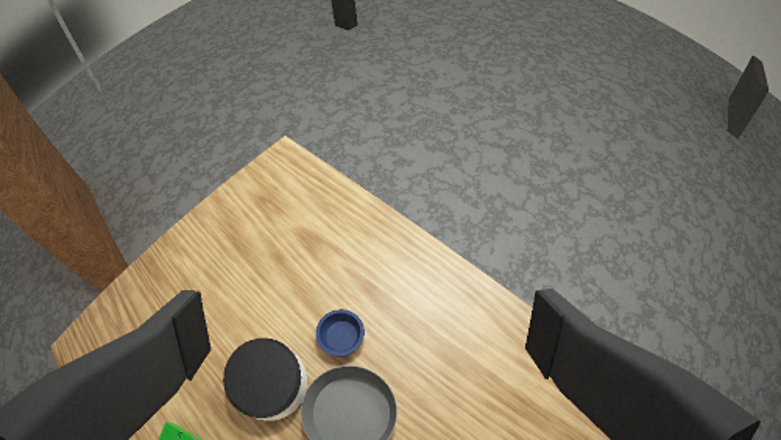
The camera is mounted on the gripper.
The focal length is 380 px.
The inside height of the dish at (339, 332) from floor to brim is 12 mm.
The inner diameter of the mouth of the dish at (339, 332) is 44 mm.
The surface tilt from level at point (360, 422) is 0 degrees.
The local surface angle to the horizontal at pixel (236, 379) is 0 degrees.
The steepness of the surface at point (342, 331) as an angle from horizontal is 1 degree.
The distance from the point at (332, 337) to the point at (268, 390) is 93 mm.
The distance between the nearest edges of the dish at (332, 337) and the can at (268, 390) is 26 mm.
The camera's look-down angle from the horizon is 56 degrees.
